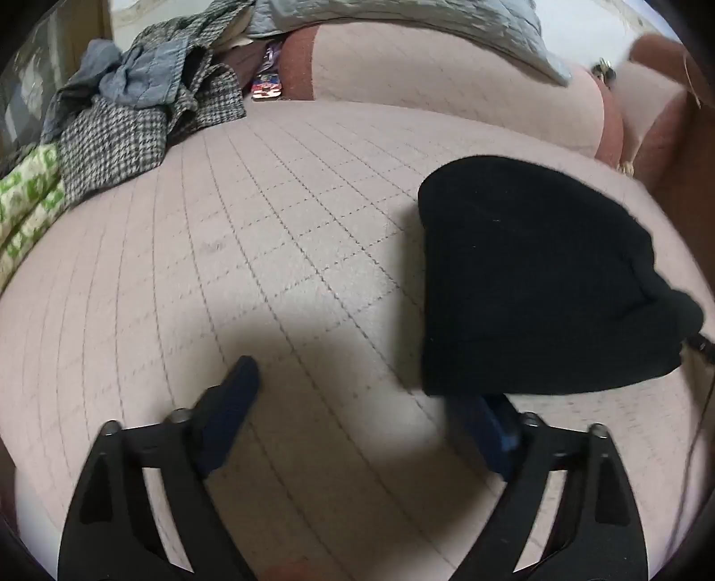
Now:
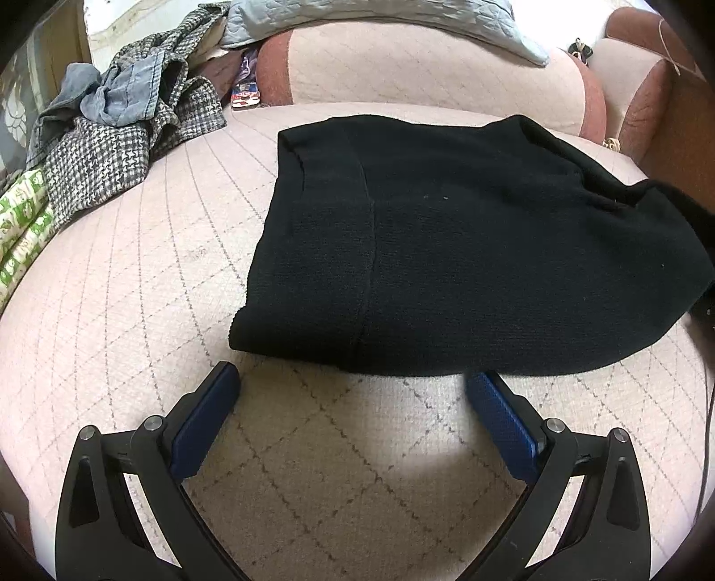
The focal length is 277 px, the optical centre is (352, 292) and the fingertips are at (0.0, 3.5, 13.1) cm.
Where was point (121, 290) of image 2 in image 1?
[133, 277]
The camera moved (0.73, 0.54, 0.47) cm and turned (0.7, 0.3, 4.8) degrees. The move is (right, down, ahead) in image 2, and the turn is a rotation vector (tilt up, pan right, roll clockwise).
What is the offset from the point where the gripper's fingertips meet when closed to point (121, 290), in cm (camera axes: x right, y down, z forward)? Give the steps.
In image 1: (133, 277)
Lens distortion: too large to triangulate
Depth by eye ≈ 14.6 cm
Right of the camera ≈ -16.5 cm
Down from the camera ≈ -0.1 cm
From the fingertips = (right, down, depth) − fingertips = (-16.5, -0.1, 14.6) − (0.0, 3.5, 13.1) = (-16.5, -3.6, 1.5) cm
Between the fingers? no
